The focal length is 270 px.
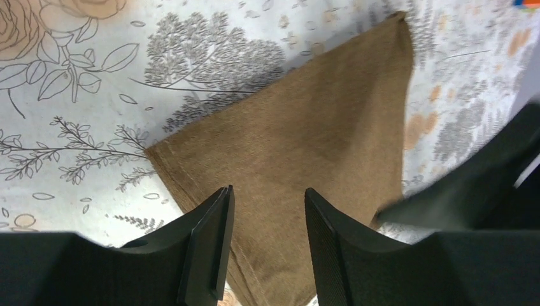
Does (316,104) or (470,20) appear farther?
(470,20)

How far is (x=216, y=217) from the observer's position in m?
0.103

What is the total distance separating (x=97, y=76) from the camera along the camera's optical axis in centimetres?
13.0

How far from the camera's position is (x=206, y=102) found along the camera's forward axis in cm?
16.6

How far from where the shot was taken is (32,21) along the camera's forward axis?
0.364ft

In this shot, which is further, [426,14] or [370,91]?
[426,14]

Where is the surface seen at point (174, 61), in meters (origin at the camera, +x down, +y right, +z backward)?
(-0.051, -0.052, -0.148)

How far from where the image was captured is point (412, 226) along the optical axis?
18.3cm

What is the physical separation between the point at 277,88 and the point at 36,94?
5.03 inches

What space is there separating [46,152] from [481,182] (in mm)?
239

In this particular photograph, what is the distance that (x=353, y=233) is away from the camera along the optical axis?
82 millimetres

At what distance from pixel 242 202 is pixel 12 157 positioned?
12.9cm

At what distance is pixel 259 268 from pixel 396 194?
0.212m

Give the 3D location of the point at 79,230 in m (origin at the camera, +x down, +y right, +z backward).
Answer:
(0.041, -0.105, -0.148)

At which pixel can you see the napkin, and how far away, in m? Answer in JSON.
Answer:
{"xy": [305, 127], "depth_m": 0.213}

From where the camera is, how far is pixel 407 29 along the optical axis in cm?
23.7

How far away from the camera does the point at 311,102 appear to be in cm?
20.7

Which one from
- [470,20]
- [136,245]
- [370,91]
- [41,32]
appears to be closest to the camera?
[136,245]
